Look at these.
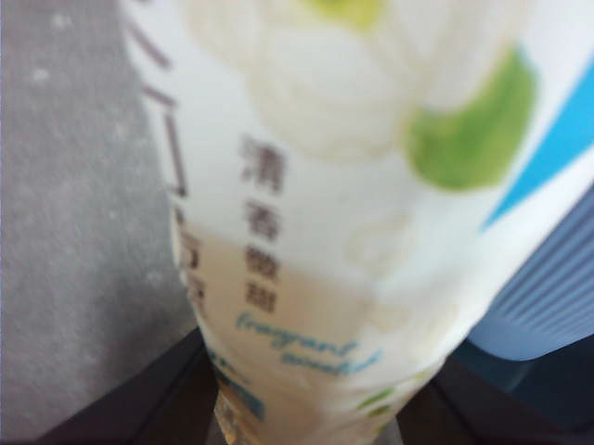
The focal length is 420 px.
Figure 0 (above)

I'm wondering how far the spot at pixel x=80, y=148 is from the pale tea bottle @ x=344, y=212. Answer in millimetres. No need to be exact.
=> Best guess: 234 mm.
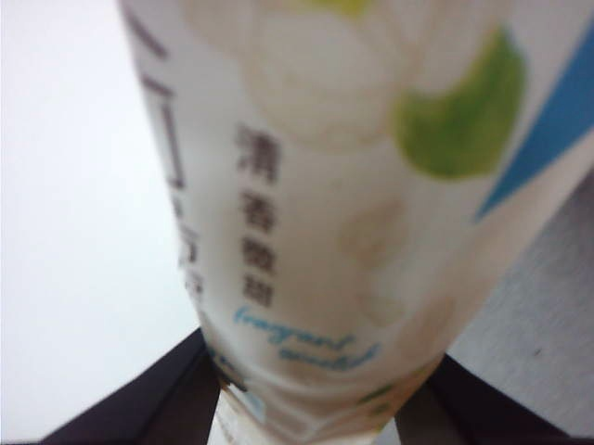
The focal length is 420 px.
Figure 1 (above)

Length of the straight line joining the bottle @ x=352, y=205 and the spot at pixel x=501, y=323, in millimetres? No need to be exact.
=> The distance is about 305 mm.
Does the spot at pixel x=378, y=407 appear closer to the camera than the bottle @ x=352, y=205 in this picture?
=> Nope
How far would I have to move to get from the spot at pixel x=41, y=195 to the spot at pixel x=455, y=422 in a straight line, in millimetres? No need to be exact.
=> I get 485 mm.
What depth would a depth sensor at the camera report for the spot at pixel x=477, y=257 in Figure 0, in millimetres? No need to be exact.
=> It's roughly 55 mm from the lens.
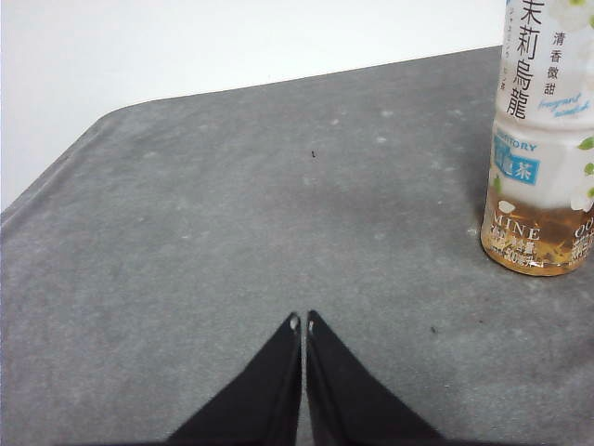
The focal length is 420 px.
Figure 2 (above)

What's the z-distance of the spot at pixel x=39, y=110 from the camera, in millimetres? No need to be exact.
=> Around 692 mm.
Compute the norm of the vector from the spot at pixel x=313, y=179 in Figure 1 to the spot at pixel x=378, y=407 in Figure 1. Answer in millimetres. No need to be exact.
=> Roughly 51 mm in a straight line.
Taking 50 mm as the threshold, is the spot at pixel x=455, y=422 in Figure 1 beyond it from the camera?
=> Yep
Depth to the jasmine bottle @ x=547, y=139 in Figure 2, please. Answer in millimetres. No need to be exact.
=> Estimated at 213 mm.
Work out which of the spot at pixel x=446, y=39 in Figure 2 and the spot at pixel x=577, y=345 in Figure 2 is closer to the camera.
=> The nearer one is the spot at pixel x=577, y=345 in Figure 2.
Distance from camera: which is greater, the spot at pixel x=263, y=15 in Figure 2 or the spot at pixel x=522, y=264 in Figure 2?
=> The farther one is the spot at pixel x=263, y=15 in Figure 2.
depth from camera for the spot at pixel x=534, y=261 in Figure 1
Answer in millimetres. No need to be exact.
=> 280 mm or so.
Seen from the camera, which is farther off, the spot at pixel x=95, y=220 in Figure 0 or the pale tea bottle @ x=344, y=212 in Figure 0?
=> My answer is the spot at pixel x=95, y=220 in Figure 0.
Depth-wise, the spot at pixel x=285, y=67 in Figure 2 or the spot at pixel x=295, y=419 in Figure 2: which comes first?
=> The spot at pixel x=295, y=419 in Figure 2 is the nearer one.
